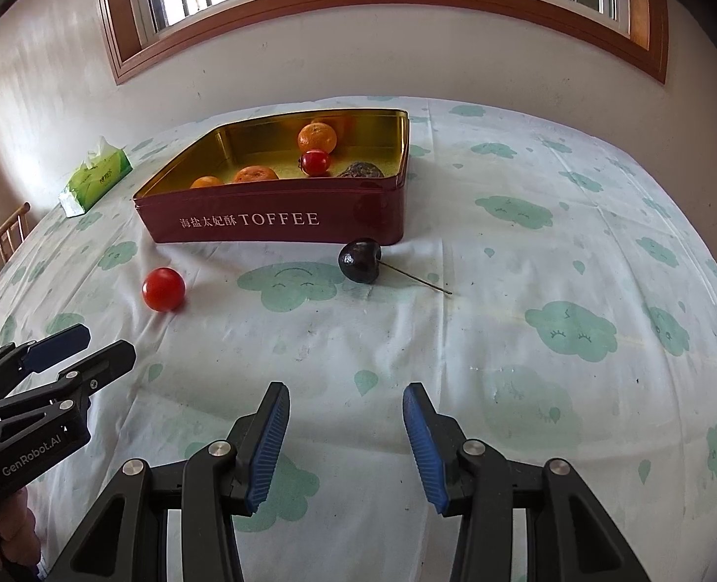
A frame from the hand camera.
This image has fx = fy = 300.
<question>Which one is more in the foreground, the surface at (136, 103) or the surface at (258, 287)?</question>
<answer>The surface at (258, 287)</answer>
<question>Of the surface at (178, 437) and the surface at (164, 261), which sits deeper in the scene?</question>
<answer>The surface at (164, 261)</answer>
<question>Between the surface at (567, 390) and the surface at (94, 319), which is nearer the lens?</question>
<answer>The surface at (567, 390)</answer>
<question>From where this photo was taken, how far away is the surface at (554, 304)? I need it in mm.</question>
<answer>About 166 millimeters</answer>
